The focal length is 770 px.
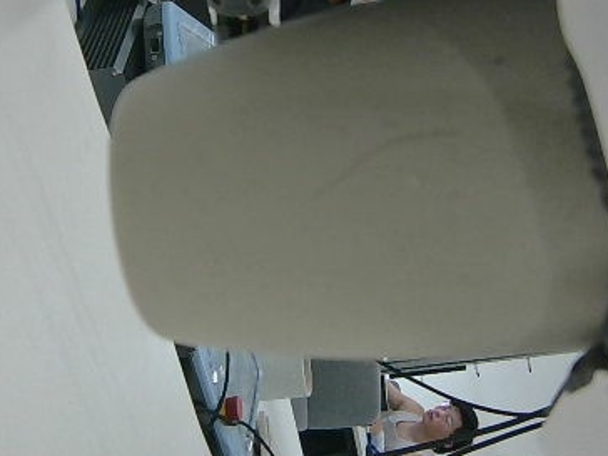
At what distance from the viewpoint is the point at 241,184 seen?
11.5 cm

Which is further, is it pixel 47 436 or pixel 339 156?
pixel 47 436

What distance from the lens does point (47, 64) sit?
1.489 feet

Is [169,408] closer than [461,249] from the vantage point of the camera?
No

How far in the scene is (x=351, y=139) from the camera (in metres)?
0.108

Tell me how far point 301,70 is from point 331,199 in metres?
0.021

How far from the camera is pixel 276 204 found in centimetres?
11.2

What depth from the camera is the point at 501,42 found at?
10.4cm

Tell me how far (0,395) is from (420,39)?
328 mm

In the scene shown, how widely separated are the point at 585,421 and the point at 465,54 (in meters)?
0.054

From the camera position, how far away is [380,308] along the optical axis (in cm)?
11.2

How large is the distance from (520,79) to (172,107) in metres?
0.054

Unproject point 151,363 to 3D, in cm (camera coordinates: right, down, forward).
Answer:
(-11.2, 9.8, 58.0)

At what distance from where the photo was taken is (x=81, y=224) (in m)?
0.482

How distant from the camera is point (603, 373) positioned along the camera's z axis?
0.102 m

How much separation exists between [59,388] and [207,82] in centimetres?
35.1

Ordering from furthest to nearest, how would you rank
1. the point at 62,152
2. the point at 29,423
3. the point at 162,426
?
the point at 162,426 > the point at 62,152 > the point at 29,423

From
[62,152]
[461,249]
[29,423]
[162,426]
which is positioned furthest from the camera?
[162,426]

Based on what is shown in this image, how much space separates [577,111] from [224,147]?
0.167 ft

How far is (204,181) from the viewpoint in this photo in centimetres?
11.7

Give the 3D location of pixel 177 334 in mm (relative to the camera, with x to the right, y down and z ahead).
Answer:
(-21, 18, 133)

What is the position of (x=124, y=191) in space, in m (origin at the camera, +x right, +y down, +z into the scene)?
(-0.029, -0.006, 0.124)
